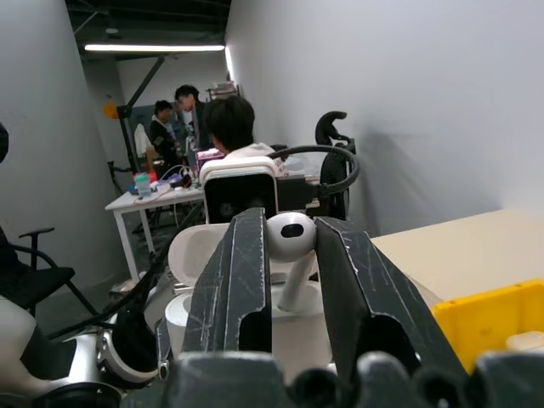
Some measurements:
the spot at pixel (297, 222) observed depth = 0.10 metres
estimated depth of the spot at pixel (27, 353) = 0.25 metres
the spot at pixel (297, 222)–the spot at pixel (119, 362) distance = 0.26 metres
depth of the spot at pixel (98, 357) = 0.28 metres
